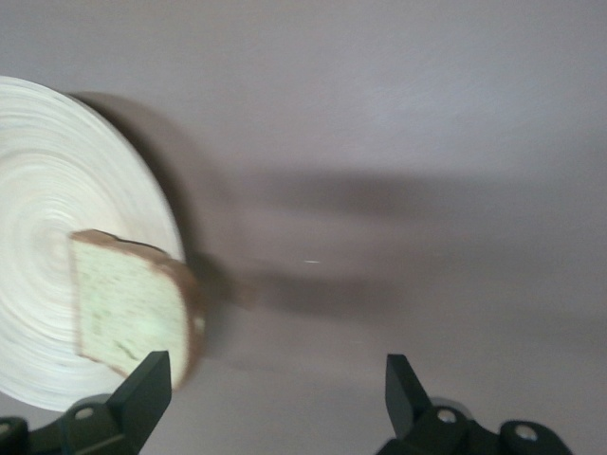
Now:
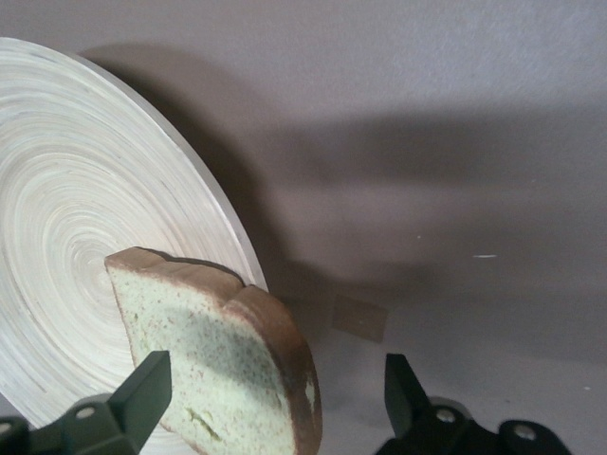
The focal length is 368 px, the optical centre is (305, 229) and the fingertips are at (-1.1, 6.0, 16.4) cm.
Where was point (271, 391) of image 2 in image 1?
[177, 320]
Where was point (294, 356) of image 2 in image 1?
[193, 301]
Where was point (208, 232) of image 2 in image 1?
[152, 226]
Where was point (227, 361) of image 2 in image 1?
[151, 303]
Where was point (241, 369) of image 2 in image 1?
[160, 308]
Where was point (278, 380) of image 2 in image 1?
[183, 313]
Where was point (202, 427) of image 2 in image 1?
[123, 352]
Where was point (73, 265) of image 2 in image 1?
[35, 237]
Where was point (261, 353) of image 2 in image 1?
[176, 296]
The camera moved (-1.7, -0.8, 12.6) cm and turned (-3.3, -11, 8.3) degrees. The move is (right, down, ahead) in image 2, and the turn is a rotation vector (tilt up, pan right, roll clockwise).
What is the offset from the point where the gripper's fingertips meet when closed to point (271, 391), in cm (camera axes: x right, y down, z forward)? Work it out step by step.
Same point in image 1: (177, 320)
Lens distortion: small
Corrected for the turn = (177, 320) rotated by (3.3, 11, -8.3) degrees = (265, 306)
Disparity in y = 306 − 391 = -85 px
Pixels from centre = 306 − 229 = 77 px
Depth = (focal length × move down − pixels from centre × move ahead) ÷ disparity = (368 × (-0.8) − 77 × 12.6) ÷ (-85) = (-294.4 − 970.2) ÷ (-85) = -1264.6 ÷ (-85) = 14.9 cm
Right of the camera = (x − centre x) × depth ÷ focal length = (271 − 305) × 14.9 ÷ 368 = -1.4 cm
Down from the camera = (y − centre y) × depth ÷ focal length = (391 − 229) × 14.9 ÷ 368 = 6.6 cm
Offset = (right, down, depth) − fingertips = (-1.4, 6.6, 14.9) − (-1.1, 6.0, 16.4) = (-0.3, 0.6, -1.5) cm
Is that point where the fingertips would close? yes
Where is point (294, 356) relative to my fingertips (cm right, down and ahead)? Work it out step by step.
Same point in image 1: (193, 301)
Lens distortion: small
Corrected for the turn = (193, 301) rotated by (3.3, 11, -8.3) degrees = (277, 287)
Disparity in y = 287 − 356 = -69 px
Pixels from centre = 287 − 229 = 58 px
Depth = (focal length × move down − pixels from centre × move ahead) ÷ disparity = (368 × (-0.8) − 58 × 12.6) ÷ (-69) = (-294.4 − 730.8) ÷ (-69) = -1025.2 ÷ (-69) = 14.9 cm
Right of the camera = (x − centre x) × depth ÷ focal length = (294 − 305) × 14.9 ÷ 368 = -0.4 cm
Down from the camera = (y − centre y) × depth ÷ focal length = (356 − 229) × 14.9 ÷ 368 = 5.1 cm
Offset = (right, down, depth) − fingertips = (-0.4, 5.1, 14.9) − (-1.1, 6.0, 16.4) = (0.7, -0.9, -1.5) cm
Is that point where the fingertips would close? yes
